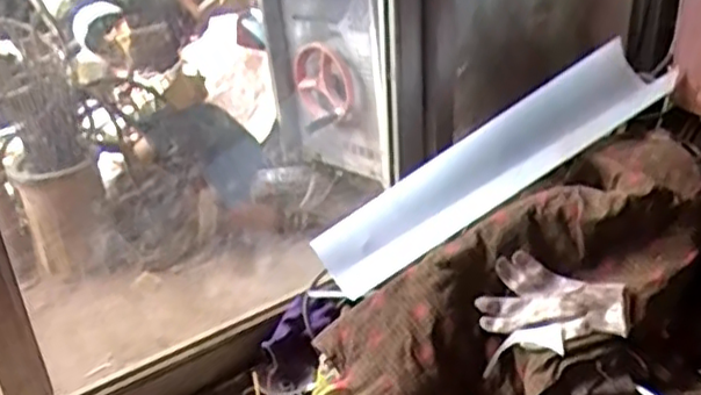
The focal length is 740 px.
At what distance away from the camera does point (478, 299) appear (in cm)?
102.8

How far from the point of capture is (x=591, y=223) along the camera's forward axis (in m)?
1.018

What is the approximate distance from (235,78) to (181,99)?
0.167 m

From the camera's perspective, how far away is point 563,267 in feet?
3.402

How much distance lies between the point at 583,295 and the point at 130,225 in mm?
673

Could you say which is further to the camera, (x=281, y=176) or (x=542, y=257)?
(x=281, y=176)

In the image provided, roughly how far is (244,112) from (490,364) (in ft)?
3.586

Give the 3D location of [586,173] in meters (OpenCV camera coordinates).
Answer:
(0.371, -0.037, 1.155)

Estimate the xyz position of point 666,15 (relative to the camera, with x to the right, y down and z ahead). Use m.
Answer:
(0.675, -0.388, 1.570)

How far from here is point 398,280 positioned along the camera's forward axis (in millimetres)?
1038

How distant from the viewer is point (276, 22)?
152.7 cm

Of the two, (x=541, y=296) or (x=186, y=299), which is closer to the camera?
(x=541, y=296)

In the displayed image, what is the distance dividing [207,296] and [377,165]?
452 millimetres

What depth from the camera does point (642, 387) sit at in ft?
3.124

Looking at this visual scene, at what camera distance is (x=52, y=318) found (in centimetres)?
149.7

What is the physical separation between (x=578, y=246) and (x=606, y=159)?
162mm

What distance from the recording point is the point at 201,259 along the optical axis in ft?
4.913

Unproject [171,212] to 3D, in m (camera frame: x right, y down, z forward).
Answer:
(-0.272, 0.022, 1.116)

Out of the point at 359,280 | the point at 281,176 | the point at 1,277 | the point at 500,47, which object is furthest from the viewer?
the point at 281,176

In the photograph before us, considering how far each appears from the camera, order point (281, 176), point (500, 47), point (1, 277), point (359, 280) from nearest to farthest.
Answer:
1. point (1, 277)
2. point (359, 280)
3. point (500, 47)
4. point (281, 176)

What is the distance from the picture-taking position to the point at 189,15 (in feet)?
8.994

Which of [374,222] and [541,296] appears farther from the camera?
[374,222]

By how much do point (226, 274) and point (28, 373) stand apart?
20.47 inches
